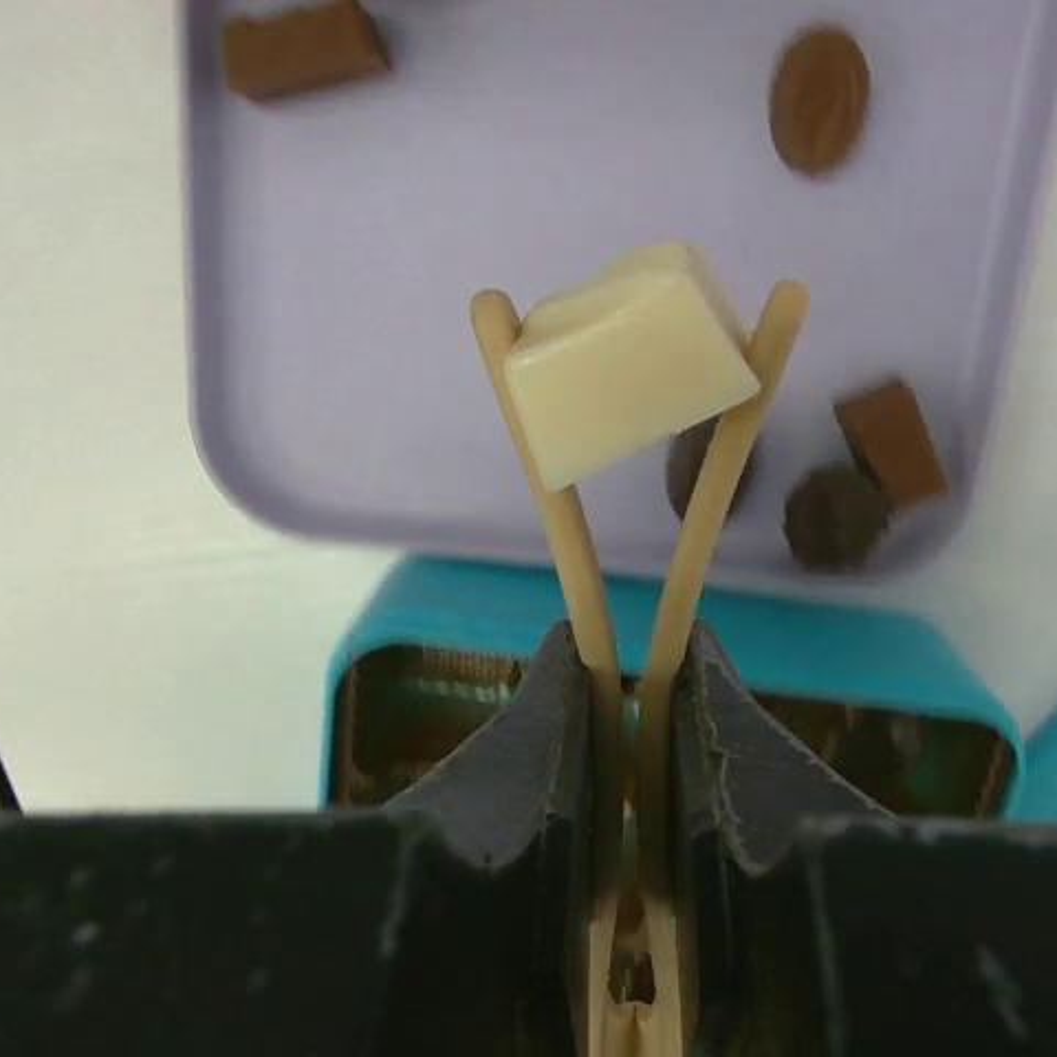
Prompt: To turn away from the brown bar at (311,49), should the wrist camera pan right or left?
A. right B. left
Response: A.

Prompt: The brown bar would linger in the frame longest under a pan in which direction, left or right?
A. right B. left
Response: B.

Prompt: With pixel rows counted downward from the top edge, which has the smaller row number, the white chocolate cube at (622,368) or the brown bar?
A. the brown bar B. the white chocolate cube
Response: A.

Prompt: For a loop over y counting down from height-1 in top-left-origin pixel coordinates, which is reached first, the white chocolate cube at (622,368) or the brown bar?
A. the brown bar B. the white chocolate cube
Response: B.

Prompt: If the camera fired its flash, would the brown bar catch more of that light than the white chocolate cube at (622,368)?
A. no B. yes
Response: A.

